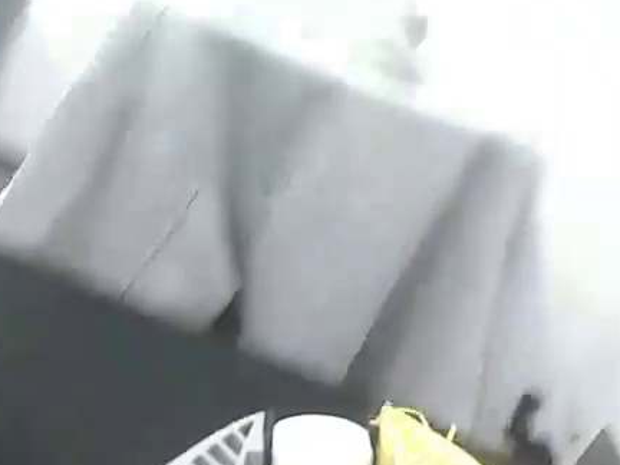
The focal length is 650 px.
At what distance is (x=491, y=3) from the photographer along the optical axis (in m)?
1.86

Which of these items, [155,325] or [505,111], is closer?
[155,325]

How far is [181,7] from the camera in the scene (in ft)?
1.88

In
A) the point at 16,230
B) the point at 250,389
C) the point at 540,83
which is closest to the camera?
the point at 250,389

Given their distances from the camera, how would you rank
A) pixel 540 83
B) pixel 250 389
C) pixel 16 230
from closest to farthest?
pixel 250 389 < pixel 16 230 < pixel 540 83

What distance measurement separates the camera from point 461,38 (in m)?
1.91

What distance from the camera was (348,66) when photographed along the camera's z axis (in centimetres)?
61.1

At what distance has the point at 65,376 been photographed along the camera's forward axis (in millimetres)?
399

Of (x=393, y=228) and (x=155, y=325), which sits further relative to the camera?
(x=393, y=228)

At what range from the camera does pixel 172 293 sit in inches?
26.12

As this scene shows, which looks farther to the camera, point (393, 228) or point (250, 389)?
point (393, 228)

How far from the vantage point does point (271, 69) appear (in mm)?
604

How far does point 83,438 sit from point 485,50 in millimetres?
1767

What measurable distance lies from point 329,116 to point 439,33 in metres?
1.44

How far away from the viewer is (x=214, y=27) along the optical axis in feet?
1.90

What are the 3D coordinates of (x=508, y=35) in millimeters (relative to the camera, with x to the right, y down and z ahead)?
(566, -561, 1849)

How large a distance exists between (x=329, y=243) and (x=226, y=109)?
168mm

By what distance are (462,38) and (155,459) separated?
177.5 cm

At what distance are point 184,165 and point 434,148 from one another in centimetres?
24.4

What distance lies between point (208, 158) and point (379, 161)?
166mm

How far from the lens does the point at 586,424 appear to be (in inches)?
60.21

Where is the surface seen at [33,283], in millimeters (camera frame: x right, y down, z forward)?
(-193, 36, 465)

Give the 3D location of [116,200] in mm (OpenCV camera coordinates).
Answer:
(-185, -31, 633)
